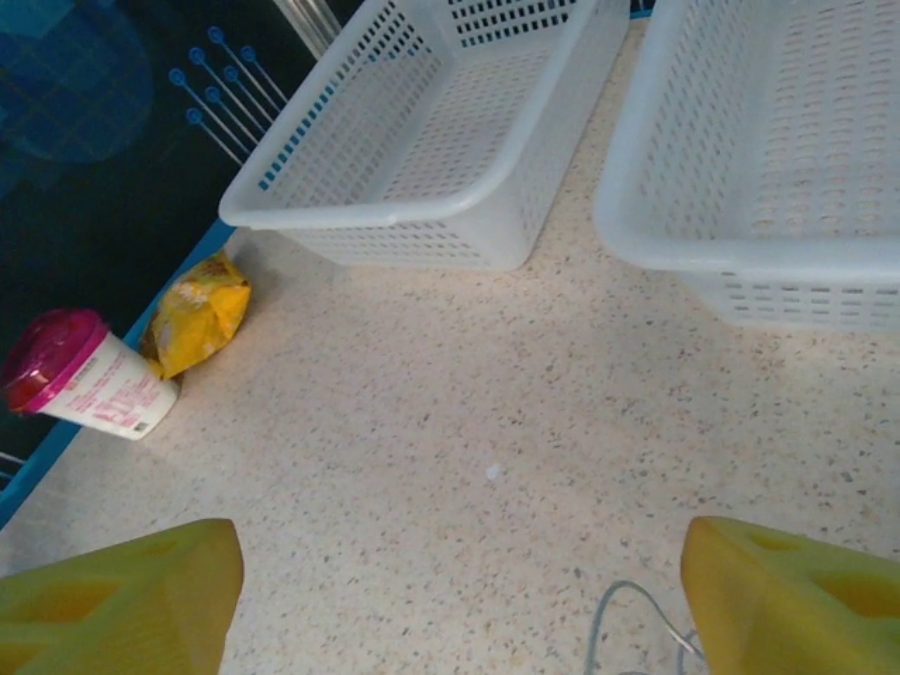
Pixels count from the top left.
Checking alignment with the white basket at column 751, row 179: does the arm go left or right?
From what I can see, right.
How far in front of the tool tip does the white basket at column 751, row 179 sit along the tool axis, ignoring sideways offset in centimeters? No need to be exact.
27 centimetres forward.
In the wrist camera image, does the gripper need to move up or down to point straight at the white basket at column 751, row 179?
Up from the camera's view.
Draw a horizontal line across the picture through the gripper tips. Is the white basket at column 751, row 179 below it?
No.
